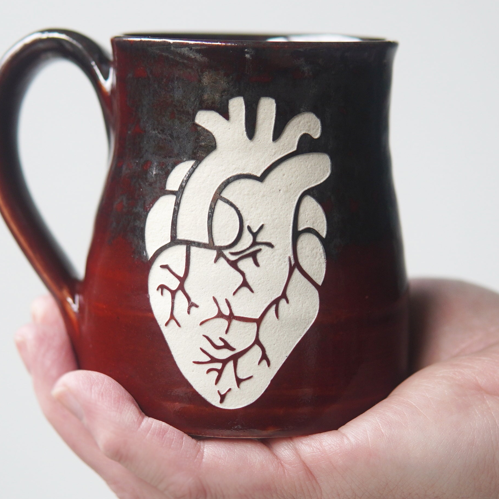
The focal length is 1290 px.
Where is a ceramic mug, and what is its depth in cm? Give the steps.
Pixel: (227, 225)
Edges: (116, 38), (344, 420)
Apparent size = √((344 - 116)² + (420 - 38)²) = 445 px
True size ≈ 12.2 cm
Depth = focal length · true size / apparent size = 1290 · 12.2 / 445 = 35.4 cm
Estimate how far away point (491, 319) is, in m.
0.437
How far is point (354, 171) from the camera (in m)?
0.360
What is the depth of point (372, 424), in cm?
35.5
